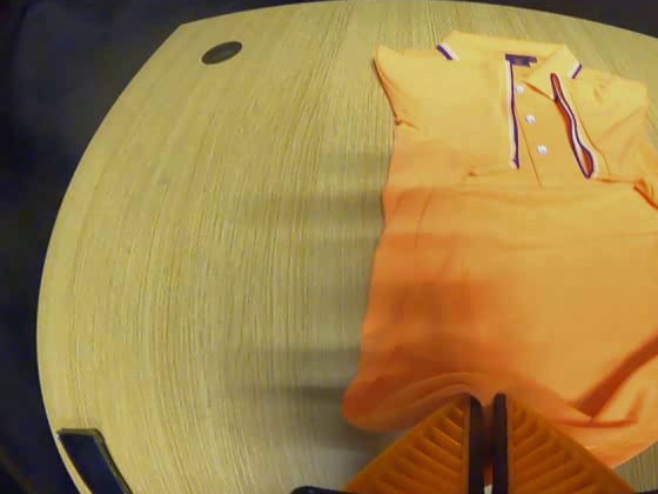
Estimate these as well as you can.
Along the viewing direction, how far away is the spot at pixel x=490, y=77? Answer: about 0.355m
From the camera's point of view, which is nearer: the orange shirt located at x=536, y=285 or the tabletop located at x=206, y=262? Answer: the orange shirt
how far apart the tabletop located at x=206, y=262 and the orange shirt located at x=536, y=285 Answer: about 0.263m
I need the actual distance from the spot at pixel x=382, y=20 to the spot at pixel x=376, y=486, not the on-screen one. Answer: about 0.563m
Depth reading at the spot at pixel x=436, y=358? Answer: about 0.232m
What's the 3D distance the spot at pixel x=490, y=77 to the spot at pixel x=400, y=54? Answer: about 0.114m
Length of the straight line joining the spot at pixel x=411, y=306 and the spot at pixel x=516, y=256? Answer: about 0.091m
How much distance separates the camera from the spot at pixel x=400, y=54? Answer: about 0.392m
